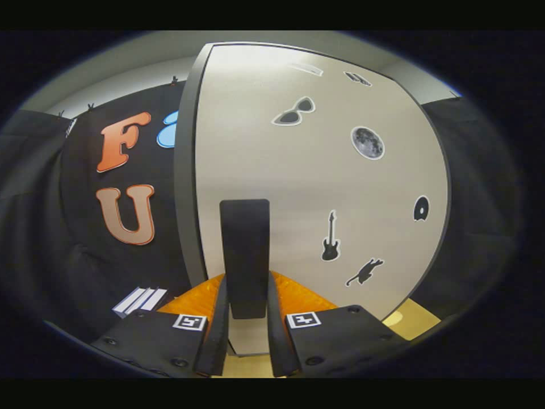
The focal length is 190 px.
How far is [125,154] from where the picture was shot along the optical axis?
685mm

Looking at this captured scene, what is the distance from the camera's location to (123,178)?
26.63 inches

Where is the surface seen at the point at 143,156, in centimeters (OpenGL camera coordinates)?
(-60.1, 27.4, -70.2)

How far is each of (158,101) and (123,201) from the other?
649mm

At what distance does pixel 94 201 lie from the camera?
0.63 meters

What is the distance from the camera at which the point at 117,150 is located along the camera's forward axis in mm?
676

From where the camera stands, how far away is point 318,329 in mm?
65

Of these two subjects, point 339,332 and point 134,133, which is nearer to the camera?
point 339,332

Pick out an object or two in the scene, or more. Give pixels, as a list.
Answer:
- upright dark handle (244, 255)
- guitar (330, 237)
- pale cabinet door (276, 170)
- cat (364, 271)
- moon (367, 142)

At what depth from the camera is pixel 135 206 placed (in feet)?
2.22

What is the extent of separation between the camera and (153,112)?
72.0 cm

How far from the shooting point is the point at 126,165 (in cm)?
68.3

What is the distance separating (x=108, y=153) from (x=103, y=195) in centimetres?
27.3

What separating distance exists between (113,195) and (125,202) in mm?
95

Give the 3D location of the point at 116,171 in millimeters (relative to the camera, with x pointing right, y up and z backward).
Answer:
(-759, 201, -670)

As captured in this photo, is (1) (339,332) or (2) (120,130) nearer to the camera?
(1) (339,332)

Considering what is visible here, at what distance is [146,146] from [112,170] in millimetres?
241
